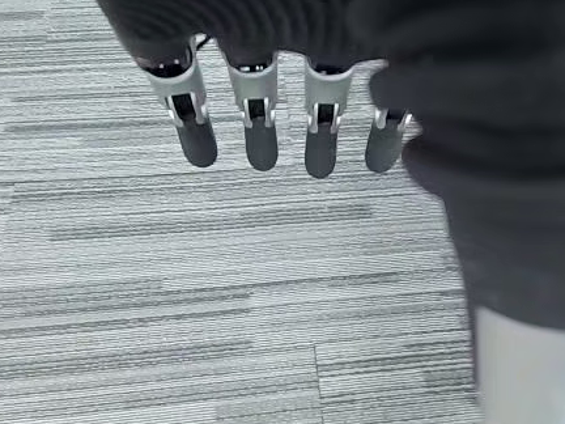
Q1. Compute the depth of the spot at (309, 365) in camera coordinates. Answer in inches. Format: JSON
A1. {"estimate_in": 19.0}

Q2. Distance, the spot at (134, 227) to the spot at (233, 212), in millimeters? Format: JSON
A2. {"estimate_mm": 138}

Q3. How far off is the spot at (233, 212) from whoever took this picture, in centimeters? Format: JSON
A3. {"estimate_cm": 57.9}

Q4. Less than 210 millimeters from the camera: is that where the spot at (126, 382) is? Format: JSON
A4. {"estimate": false}

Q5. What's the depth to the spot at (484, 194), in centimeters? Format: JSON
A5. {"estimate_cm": 6.2}

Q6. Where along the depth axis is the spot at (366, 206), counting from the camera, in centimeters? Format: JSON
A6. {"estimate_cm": 58.9}

